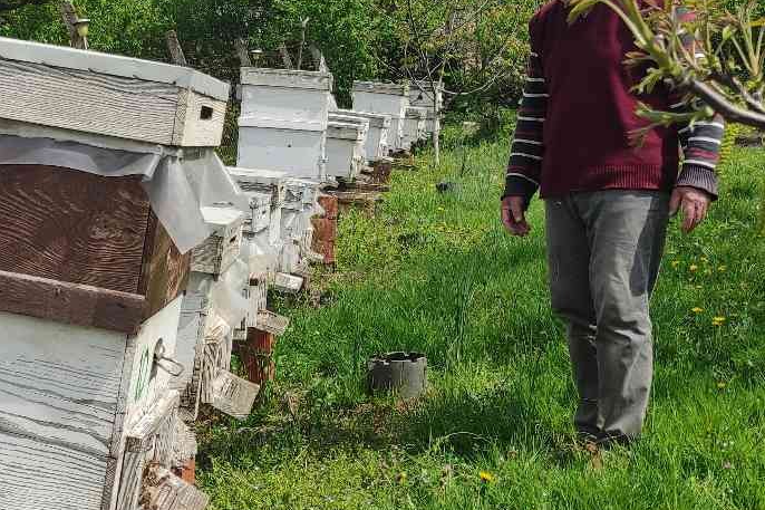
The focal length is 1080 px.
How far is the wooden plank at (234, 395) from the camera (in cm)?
401.6
